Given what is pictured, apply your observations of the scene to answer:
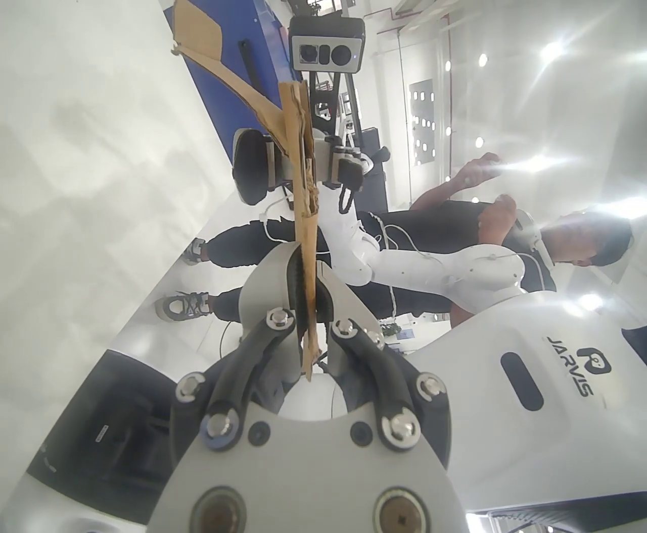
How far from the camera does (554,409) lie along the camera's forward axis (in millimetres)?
233

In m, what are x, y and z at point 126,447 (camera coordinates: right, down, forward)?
(-0.453, 0.438, 0.541)

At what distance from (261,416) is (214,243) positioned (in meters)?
1.160

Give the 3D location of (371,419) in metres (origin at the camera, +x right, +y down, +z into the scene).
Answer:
(0.015, 0.042, 0.064)

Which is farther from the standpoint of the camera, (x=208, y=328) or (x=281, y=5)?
(x=281, y=5)

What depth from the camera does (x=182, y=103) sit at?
44.2 cm

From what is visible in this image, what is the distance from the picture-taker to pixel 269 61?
0.575 meters

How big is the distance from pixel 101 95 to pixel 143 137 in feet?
0.224

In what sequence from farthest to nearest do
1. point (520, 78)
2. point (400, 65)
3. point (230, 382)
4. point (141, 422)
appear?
point (400, 65) > point (520, 78) > point (141, 422) > point (230, 382)

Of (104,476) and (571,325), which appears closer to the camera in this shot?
(571,325)

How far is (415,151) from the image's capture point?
669.4 centimetres

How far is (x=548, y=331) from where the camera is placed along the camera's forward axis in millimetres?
281

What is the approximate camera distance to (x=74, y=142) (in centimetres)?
24.1

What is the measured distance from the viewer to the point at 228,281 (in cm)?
166.1

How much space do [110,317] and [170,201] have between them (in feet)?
0.654

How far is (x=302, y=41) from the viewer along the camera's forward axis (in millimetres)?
197

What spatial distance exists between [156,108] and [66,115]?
6.64 inches

